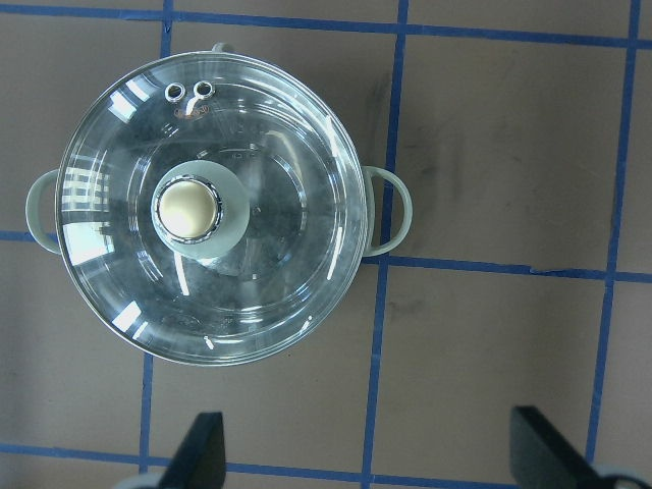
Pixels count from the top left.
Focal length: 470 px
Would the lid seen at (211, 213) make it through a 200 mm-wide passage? no
